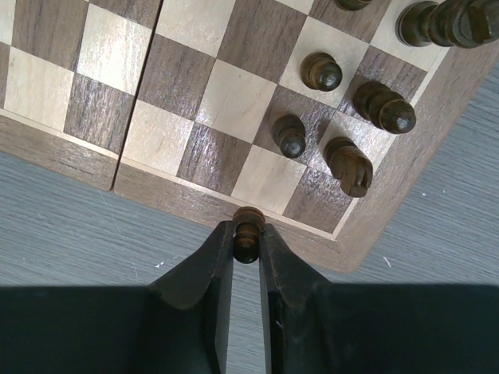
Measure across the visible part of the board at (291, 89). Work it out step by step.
Actual size: about 14.4 cm
Endpoints: (150, 49), (446, 134)
Apparent size = sqrt((446 - 150)^2 + (134 - 49)^2) = 308 px
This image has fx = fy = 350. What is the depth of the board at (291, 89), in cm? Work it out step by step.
Distance = focal length * actual size / apparent size = 350 * 14.4 / 308 = 16.4 cm
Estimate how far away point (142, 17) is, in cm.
14.7
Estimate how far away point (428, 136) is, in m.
0.165
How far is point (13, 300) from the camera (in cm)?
3.3
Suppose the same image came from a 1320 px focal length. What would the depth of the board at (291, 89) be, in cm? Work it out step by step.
Distance = focal length * actual size / apparent size = 1320 * 14.4 / 308 = 61.7 cm
